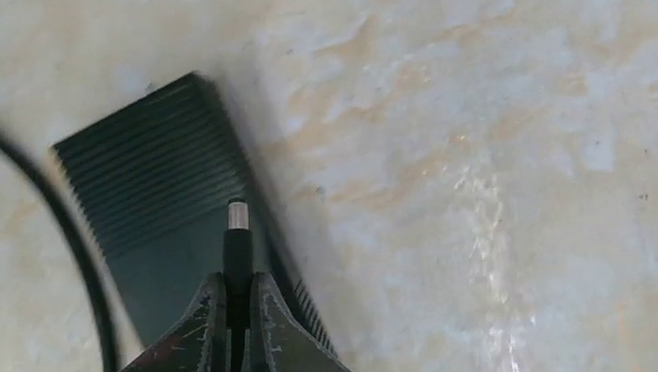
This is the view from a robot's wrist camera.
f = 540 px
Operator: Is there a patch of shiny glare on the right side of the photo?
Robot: Yes, there is a shiny patch of glare on the right side.
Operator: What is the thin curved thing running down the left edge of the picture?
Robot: A black cable
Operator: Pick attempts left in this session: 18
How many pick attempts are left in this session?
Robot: There are 18 pick attempts left in this session.
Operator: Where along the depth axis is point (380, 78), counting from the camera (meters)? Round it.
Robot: 0.22
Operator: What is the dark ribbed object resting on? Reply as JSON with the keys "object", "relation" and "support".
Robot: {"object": "dark ribbed object", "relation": "on", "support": "pale marbled surface"}
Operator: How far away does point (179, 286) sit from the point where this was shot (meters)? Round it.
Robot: 0.20
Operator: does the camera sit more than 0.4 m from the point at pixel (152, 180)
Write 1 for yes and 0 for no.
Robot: 0
